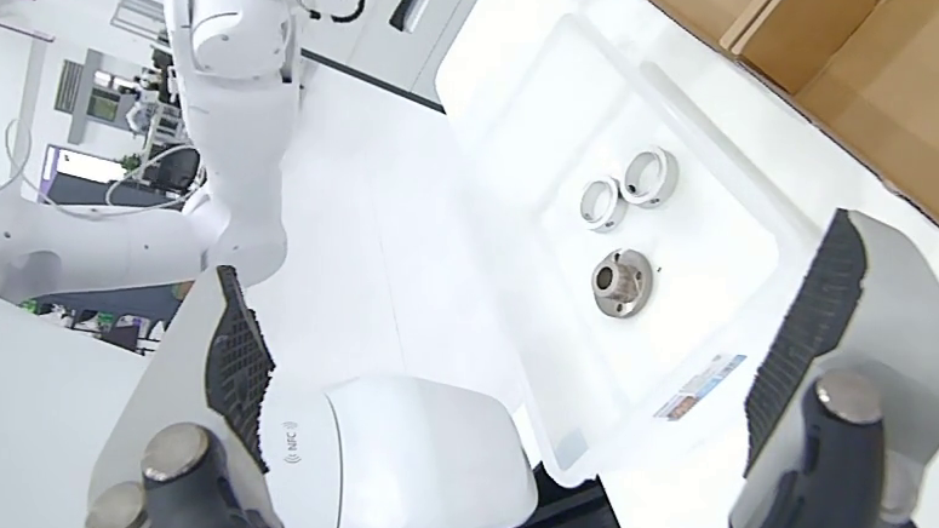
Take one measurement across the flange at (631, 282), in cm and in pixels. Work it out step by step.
Real span ≈ 4.9 cm
Opposite edges: (592, 290), (653, 278)
Apparent span = √((653 - 592)² + (290 - 278)²) = 62 px
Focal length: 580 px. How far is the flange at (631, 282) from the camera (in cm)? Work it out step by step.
Depth = focal length · real span / apparent span = 580 · 4.9 / 62 = 45.8 cm
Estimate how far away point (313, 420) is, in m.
0.487
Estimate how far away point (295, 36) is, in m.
0.534
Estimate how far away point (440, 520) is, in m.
0.469
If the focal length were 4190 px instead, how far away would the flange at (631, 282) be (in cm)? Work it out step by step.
Depth = focal length · real span / apparent span = 4190 · 4.9 / 62 = 331.1 cm
